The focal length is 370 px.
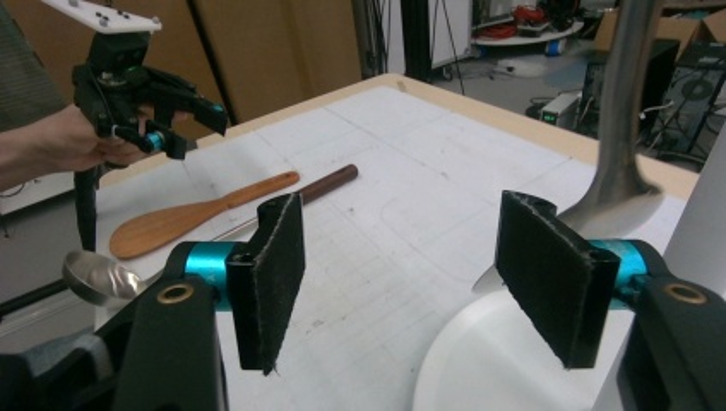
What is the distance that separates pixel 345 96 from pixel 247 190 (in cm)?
36.8

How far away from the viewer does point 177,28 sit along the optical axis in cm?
173.6

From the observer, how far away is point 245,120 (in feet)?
6.513

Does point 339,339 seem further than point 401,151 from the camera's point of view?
No

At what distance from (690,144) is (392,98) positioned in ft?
4.796

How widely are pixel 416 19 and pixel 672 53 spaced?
3.392ft

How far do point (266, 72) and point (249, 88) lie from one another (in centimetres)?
12.1

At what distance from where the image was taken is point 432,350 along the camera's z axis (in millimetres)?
249

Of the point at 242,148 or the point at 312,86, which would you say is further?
the point at 312,86

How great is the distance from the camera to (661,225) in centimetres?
32.1

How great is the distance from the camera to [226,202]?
0.444m

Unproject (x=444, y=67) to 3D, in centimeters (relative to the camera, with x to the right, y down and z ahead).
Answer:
(57.2, -97.0, 260.6)

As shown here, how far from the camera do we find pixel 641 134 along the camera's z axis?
59.43 inches

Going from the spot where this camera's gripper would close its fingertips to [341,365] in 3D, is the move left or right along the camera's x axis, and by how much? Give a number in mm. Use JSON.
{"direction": "left", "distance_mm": 24}

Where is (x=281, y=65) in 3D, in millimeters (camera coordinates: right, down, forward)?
(-430, -741, 1965)

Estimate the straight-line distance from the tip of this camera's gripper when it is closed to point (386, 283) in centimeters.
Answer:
21.4

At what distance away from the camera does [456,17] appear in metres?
2.504

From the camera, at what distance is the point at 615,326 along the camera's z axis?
24.3 cm

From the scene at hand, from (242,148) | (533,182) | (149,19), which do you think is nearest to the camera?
(149,19)

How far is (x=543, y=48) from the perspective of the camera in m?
2.792

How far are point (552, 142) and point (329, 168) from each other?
0.295 metres

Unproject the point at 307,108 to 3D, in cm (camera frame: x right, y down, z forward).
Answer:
(-10.8, -18.9, 72.4)

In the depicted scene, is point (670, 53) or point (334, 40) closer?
point (670, 53)

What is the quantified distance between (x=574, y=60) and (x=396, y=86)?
2.375m

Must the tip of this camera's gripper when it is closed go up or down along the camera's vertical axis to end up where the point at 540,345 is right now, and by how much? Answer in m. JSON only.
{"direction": "down", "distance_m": 0.082}

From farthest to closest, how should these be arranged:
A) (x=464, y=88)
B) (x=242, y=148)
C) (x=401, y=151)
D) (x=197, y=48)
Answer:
(x=464, y=88)
(x=197, y=48)
(x=242, y=148)
(x=401, y=151)

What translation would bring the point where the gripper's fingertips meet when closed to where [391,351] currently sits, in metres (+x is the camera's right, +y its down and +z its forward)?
(0.011, 0.096, 0.153)
